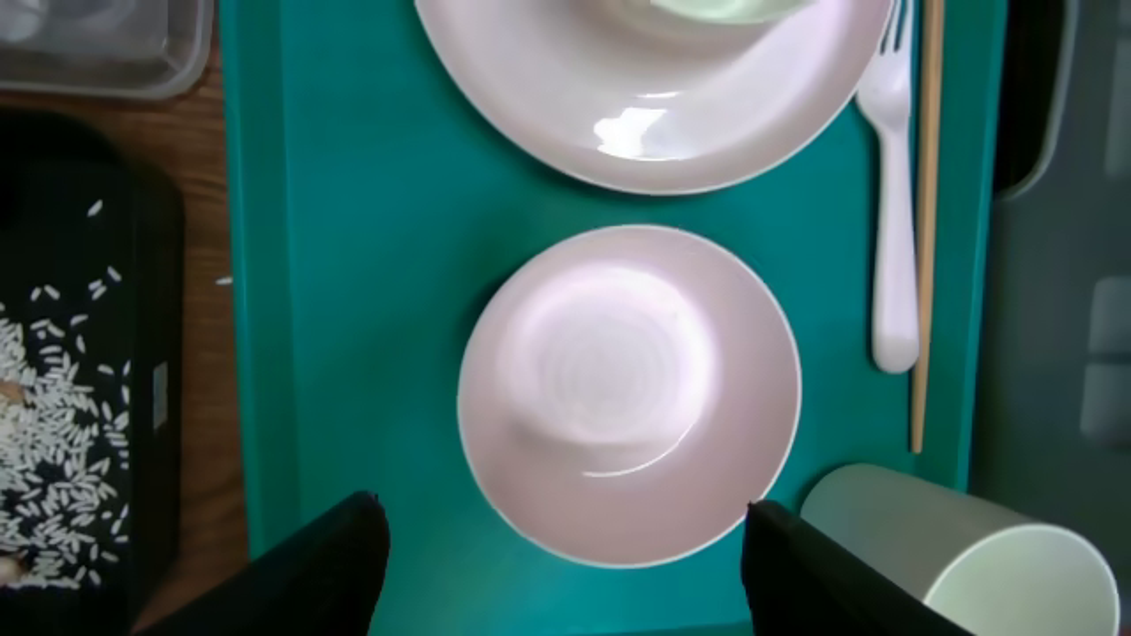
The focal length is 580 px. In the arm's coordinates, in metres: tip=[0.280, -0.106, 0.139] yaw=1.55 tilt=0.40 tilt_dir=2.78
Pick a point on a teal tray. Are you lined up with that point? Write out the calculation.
Teal tray: at (394, 209)
Going straight down, the gripper lands at: (517, 375)
Gap right in the image: about -0.047 m
Gap up in the image: about 0.065 m
Image right, in the arm's axes = (cos(yaw), sin(yaw)) = (cos(1.55), sin(1.55)) = (0.021, 1.000)
Image up, in the arm's axes = (-sin(yaw), cos(yaw)) = (-1.000, 0.021)
Move = gap right * image right + gap up * image up = -0.047 * (0.021, 1.000) + 0.065 * (-1.000, 0.021) = (-0.066, -0.046) m
Target = tip + move = (0.280, -0.106) + (-0.066, -0.046) = (0.214, -0.152) m
Distance to move = sqrt((-0.066)^2 + (-0.046)^2) = 0.080 m
Lined up (within 0.02 m)? 0.080 >= 0.02, so no
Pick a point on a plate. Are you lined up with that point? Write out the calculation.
Plate: at (661, 103)
Going straight down, the gripper lands at: (517, 375)
Gap right in the image: about 0.057 m
Gap up in the image: about 0.108 m
Image right, in the arm's axes = (cos(yaw), sin(yaw)) = (cos(1.55), sin(1.55)) = (0.021, 1.000)
Image up, in the arm's axes = (-sin(yaw), cos(yaw)) = (-1.000, 0.021)
Move = gap right * image right + gap up * image up = 0.057 * (0.021, 1.000) + 0.108 * (-1.000, 0.021) = (-0.107, 0.059) m
Target = tip + move = (0.280, -0.106) + (-0.107, 0.059) = (0.173, -0.047) m
Distance to move = sqrt((-0.107)^2 + 0.059^2) = 0.122 m
Lined up (within 0.02 m)? 0.122 >= 0.02, so no
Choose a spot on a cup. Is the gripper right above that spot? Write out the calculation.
Cup: at (1002, 571)
Going straight down, the gripper lands at: (517, 375)
Gap right in the image: about 0.153 m
Gap up in the image: about -0.055 m
Image right, in the arm's axes = (cos(yaw), sin(yaw)) = (cos(1.55), sin(1.55)) = (0.021, 1.000)
Image up, in the arm's axes = (-sin(yaw), cos(yaw)) = (-1.000, 0.021)
Move = gap right * image right + gap up * image up = 0.153 * (0.021, 1.000) + (-0.055) * (-1.000, 0.021) = (0.058, 0.152) m
Target = tip + move = (0.280, -0.106) + (0.058, 0.152) = (0.338, 0.046) m
Distance to move = sqrt(0.058^2 + 0.152^2) = 0.163 m
Lined up (within 0.02 m)? 0.163 >= 0.02, so no
